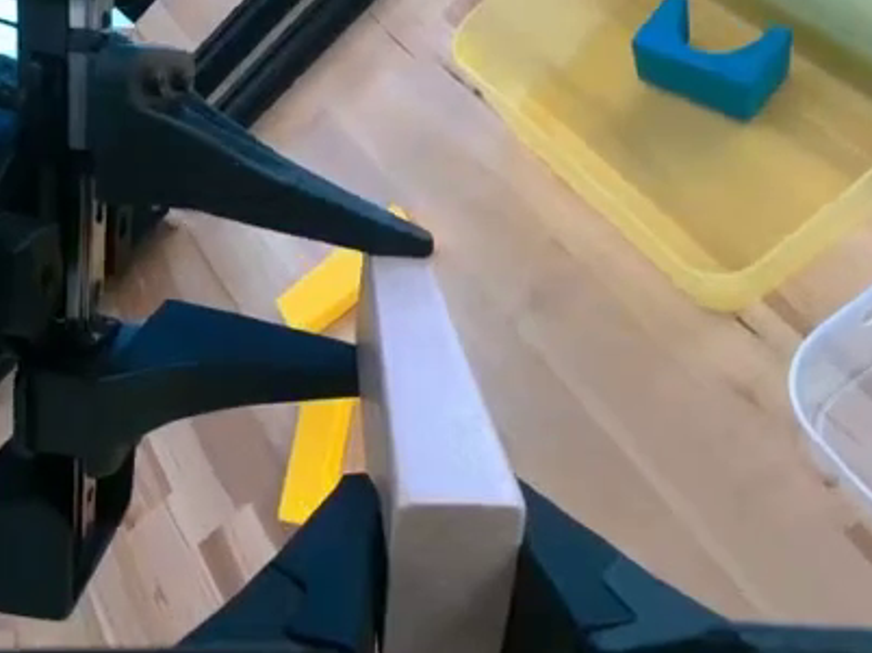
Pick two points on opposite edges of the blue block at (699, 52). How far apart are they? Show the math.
True span ≈ 7.1 cm
Endpoints: (636, 30), (783, 81)
Span in the image = sqrt((783 - 636)^2 + (81 - 30)^2) = 156 px
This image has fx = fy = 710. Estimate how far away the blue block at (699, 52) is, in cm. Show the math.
Depth = focal length * true span / span in the image = 710 * 7.1 / 156 = 32.3 cm
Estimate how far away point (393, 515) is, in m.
0.081
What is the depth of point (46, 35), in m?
0.154
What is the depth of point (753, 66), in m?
0.312
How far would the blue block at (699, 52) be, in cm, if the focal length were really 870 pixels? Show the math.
Depth = focal length * true span / span in the image = 870 * 7.1 / 156 = 39.6 cm
